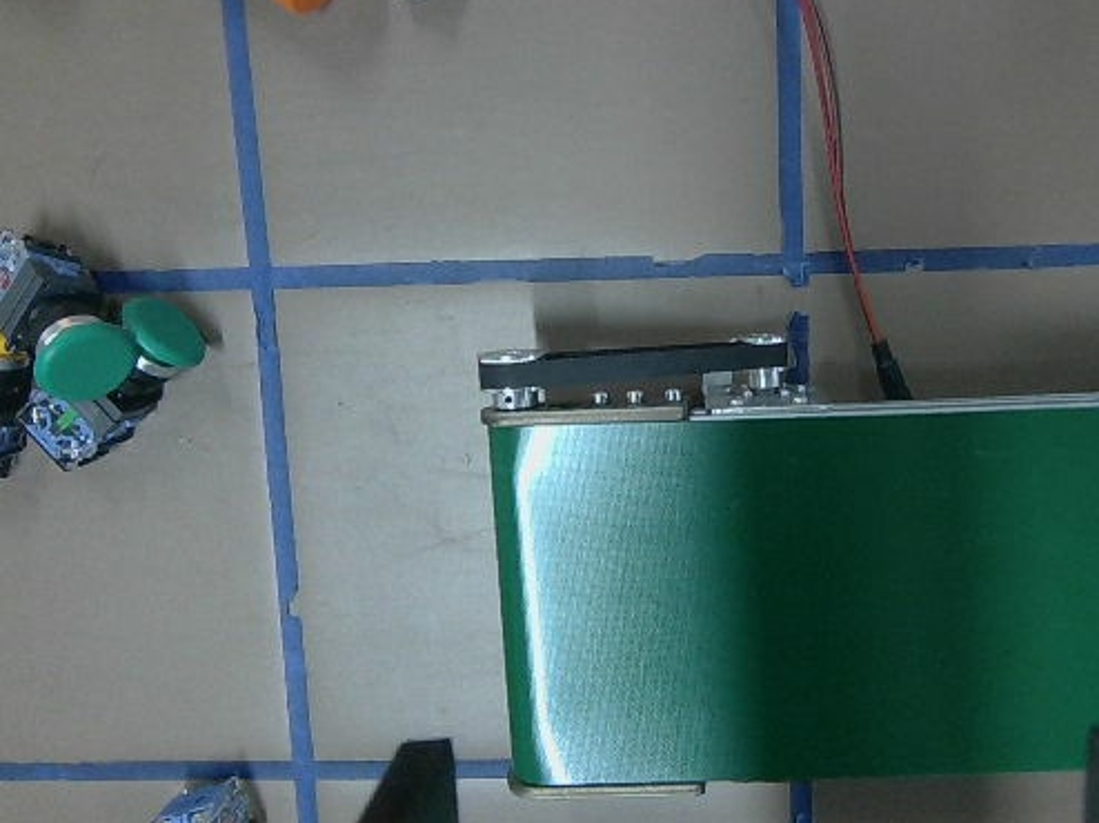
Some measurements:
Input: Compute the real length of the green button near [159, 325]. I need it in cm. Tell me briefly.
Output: From one end to the other, the green button near [159, 325] is roughly 3.7 centimetres.
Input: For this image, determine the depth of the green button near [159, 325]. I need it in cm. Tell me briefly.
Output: The estimated depth of the green button near [159, 325] from the camera is 44.8 centimetres.
